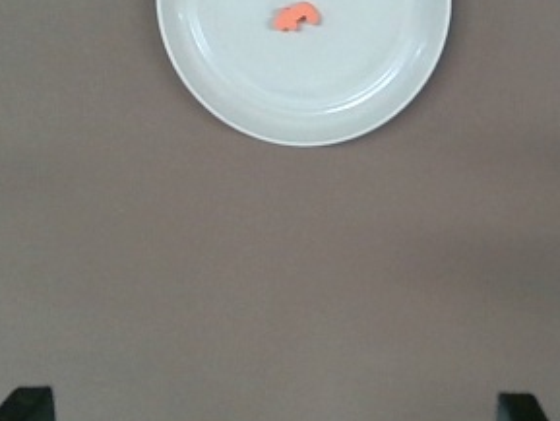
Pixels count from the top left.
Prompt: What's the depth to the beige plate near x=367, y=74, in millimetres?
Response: Around 529 mm.

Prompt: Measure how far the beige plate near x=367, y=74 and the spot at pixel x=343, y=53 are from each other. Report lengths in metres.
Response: The distance is about 0.023 m.

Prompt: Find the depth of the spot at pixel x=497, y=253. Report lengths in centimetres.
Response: It's 57.5 cm away.

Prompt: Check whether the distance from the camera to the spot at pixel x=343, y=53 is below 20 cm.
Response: nope

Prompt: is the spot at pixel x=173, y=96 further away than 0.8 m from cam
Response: nope

